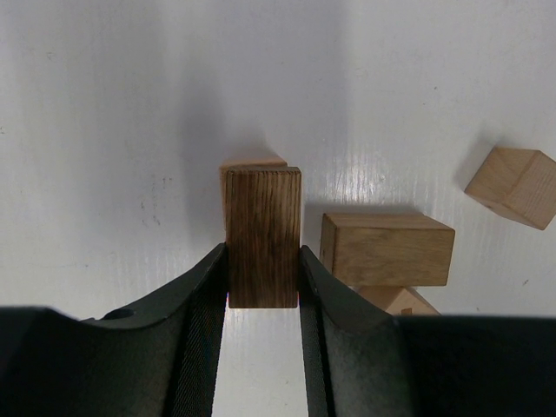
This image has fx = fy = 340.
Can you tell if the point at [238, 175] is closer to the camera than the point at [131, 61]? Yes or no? yes
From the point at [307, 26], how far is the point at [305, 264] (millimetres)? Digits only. 114
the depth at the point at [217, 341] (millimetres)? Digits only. 118
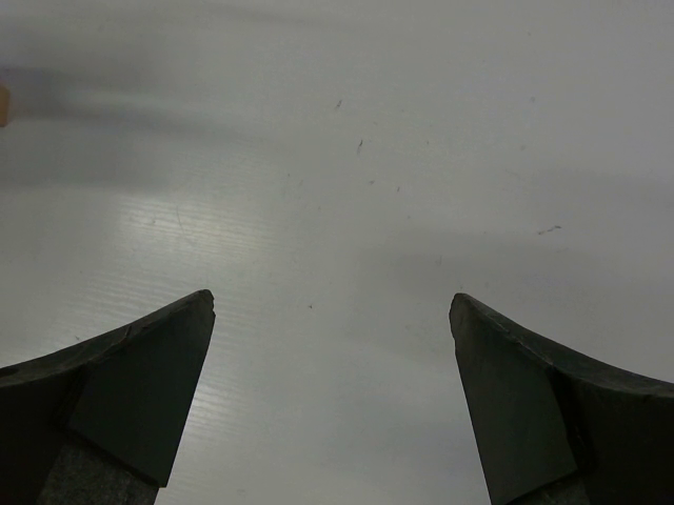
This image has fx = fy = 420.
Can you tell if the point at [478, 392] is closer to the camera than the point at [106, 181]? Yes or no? yes
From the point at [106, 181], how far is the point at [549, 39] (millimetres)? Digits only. 347
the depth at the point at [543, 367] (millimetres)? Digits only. 81
